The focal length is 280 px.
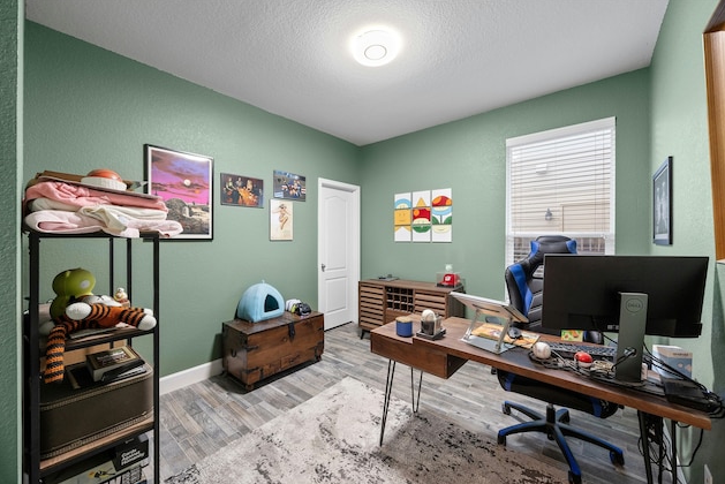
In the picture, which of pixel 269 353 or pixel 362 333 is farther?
pixel 362 333

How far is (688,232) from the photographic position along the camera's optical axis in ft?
5.18

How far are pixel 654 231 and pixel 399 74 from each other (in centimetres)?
255

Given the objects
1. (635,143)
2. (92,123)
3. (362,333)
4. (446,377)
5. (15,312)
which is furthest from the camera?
(362,333)

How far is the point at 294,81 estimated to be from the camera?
2727 millimetres

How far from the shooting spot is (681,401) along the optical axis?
104 centimetres

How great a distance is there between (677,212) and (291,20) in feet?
9.25

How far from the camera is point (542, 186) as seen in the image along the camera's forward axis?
3.09 metres

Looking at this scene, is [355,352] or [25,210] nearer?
[25,210]

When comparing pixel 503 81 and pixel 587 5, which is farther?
pixel 503 81

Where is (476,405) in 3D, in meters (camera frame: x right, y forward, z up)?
(0.94, 2.34, -1.35)

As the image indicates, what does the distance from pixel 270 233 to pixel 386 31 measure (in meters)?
2.33

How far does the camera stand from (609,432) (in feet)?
6.59

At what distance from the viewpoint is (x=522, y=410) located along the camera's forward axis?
205 centimetres

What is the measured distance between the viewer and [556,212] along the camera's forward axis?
9.91 ft

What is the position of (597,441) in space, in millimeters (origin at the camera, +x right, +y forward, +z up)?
(1432, 1734, -1219)

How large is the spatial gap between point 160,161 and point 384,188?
286 cm

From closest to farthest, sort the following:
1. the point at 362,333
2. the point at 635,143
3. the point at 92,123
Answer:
the point at 92,123 → the point at 635,143 → the point at 362,333

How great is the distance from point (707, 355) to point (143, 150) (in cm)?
390

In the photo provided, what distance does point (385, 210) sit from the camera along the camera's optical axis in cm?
440

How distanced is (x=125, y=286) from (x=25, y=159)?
3.51 ft

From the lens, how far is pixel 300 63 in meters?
2.46

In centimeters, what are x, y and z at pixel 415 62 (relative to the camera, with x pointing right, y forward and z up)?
(46, 245, 155)
